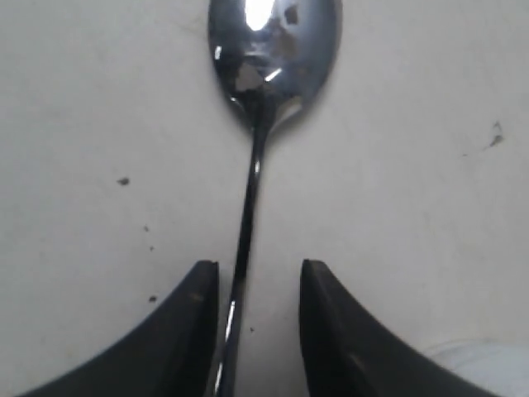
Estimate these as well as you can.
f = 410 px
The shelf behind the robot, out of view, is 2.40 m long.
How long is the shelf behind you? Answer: 2.40 m
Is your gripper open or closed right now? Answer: Your gripper is open, with a gap between its two fingers.
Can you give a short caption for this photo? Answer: A shiny metal spoon lies on a pale, speckled surface in front of two dark gripper fingers.
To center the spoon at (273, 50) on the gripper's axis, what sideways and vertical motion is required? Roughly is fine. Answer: 0 centimetres to the right, 7 centimetres up
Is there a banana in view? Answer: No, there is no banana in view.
